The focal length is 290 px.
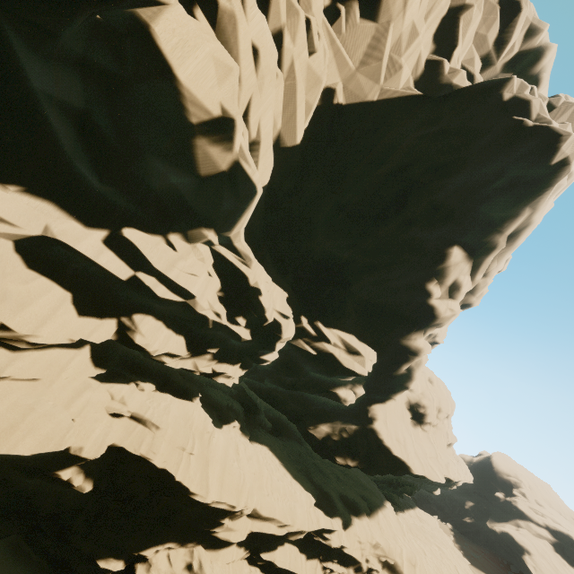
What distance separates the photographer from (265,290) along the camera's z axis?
14602 mm

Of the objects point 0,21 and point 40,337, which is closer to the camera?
point 0,21

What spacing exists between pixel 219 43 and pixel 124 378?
13551 millimetres

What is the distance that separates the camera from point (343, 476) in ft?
89.2

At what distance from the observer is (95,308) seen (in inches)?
414

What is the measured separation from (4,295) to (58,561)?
44.4 feet

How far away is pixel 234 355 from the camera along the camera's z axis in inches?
644

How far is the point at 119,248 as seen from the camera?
977 centimetres

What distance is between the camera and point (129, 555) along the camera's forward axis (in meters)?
13.1

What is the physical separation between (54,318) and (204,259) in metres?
5.57

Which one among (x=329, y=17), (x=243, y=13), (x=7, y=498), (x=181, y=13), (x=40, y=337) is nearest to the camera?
(x=181, y=13)

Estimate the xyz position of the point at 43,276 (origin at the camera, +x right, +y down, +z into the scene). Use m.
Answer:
(-7.44, -0.32, 8.77)

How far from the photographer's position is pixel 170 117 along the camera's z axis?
7.07 m

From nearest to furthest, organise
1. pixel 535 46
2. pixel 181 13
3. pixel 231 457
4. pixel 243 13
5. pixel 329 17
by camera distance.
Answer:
pixel 181 13 → pixel 243 13 → pixel 329 17 → pixel 231 457 → pixel 535 46

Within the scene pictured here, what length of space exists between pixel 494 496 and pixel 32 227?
303 feet

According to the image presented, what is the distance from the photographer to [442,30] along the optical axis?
17094 millimetres

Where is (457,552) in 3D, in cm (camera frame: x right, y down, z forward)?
(2119, 3298, 3559)

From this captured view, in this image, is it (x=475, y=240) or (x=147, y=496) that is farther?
(x=475, y=240)

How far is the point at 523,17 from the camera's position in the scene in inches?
755

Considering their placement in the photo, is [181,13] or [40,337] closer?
[181,13]

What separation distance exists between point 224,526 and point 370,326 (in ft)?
51.8

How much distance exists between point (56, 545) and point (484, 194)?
100 ft

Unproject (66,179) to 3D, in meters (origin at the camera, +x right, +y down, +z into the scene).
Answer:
(-6.25, -3.04, 8.15)
